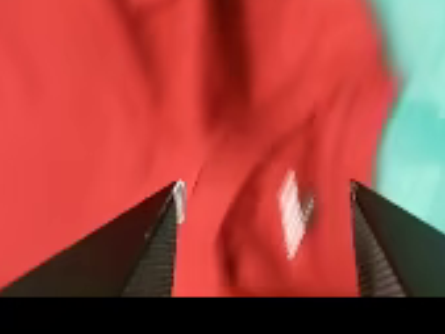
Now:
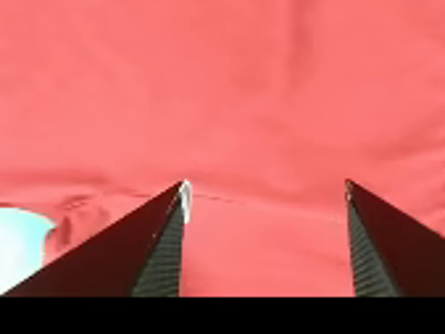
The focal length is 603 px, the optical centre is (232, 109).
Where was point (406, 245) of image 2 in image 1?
on the gripper
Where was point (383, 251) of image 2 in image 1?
on the gripper
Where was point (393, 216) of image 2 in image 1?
on the gripper
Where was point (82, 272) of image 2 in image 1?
on the gripper
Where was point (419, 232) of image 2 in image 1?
on the gripper
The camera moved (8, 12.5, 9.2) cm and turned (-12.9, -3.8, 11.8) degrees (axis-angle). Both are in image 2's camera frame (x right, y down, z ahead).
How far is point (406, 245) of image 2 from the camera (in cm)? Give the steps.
In image 1: it moves with the camera, so can't triangulate
Depth by eye ≈ 12.4 cm
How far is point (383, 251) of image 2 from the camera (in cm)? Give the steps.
In image 1: it moves with the camera, so can't triangulate
Depth by eye ≈ 13.1 cm
